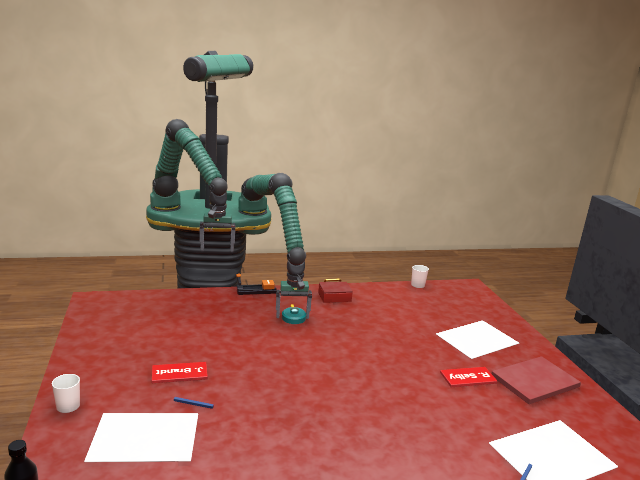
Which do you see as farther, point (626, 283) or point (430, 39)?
point (430, 39)

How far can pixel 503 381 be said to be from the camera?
200.9cm

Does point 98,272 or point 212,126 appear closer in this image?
point 212,126

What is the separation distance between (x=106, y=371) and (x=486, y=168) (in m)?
4.084

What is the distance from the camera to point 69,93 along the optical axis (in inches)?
162.51

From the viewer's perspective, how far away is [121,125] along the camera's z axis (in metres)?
4.291

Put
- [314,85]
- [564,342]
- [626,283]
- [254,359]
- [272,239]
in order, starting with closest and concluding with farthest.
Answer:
[254,359]
[626,283]
[564,342]
[314,85]
[272,239]

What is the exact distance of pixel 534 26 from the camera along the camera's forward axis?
4767 mm

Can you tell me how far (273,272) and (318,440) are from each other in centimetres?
295.9

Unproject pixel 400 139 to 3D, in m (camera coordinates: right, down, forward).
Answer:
(0.687, -0.857, 4.858)

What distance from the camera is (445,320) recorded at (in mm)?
2430

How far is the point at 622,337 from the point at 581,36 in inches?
135.90

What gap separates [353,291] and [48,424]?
1.386 m

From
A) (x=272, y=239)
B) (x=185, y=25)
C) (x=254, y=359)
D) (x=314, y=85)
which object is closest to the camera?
(x=254, y=359)

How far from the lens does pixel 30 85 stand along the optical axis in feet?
13.287

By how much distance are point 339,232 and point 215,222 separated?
9.241ft

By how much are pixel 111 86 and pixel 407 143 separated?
2406 mm

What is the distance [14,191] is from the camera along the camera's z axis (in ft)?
14.062

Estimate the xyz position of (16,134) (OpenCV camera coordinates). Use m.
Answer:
(-2.209, -0.768, 4.146)

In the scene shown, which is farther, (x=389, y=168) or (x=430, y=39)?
(x=389, y=168)

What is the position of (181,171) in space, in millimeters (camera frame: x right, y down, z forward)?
(-1100, -544, 4524)

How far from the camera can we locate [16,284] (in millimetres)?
4059

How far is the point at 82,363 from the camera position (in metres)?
1.938
